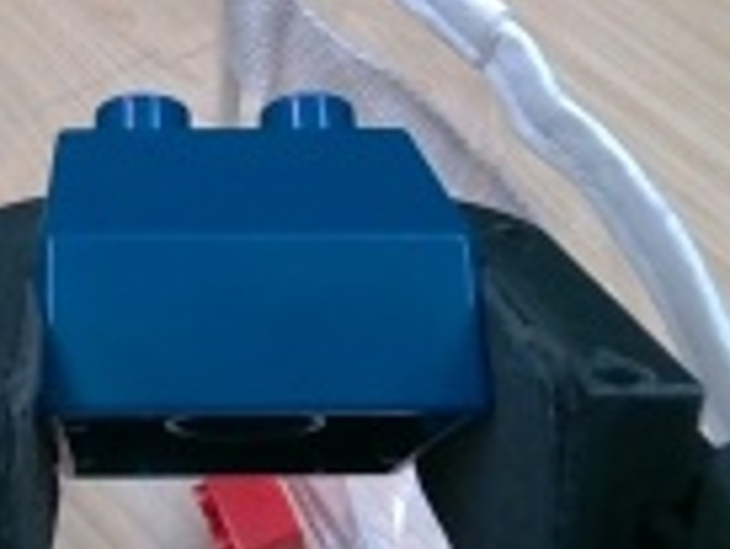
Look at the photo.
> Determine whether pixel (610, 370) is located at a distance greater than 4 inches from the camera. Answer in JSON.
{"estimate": false}
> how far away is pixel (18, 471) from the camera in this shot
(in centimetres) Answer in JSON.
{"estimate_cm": 7.2}
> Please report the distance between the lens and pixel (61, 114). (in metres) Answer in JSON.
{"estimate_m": 0.460}
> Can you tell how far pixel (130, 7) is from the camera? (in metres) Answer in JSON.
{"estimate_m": 0.507}
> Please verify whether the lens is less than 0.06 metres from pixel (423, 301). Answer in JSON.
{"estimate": false}
